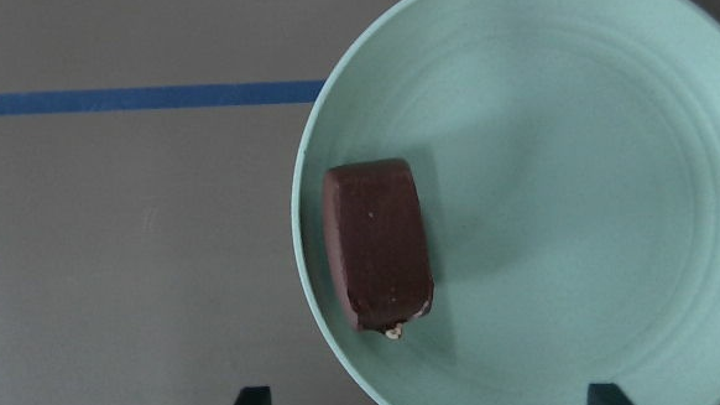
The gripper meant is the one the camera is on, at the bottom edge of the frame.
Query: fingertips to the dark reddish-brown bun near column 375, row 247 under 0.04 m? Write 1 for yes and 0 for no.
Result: 0
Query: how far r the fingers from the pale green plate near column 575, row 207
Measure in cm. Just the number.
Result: 12.4
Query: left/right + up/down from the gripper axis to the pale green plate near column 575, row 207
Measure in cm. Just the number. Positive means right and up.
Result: 7.1, 4.4
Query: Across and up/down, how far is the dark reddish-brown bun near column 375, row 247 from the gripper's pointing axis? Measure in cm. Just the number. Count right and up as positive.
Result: -1.5, 3.4
